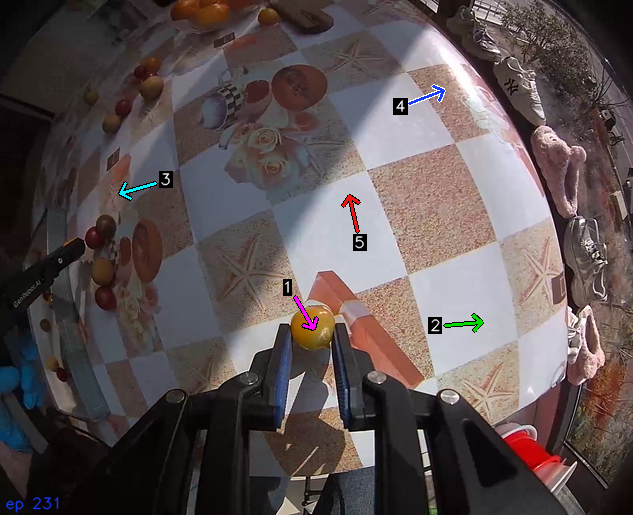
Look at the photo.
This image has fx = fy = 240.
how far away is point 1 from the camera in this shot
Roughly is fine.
~11 cm

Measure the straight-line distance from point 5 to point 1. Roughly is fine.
~8 cm

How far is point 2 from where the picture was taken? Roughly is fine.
~12 cm

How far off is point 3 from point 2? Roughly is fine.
~31 cm

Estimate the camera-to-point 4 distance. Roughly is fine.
~12 cm

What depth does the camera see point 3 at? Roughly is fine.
~18 cm

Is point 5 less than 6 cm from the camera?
No

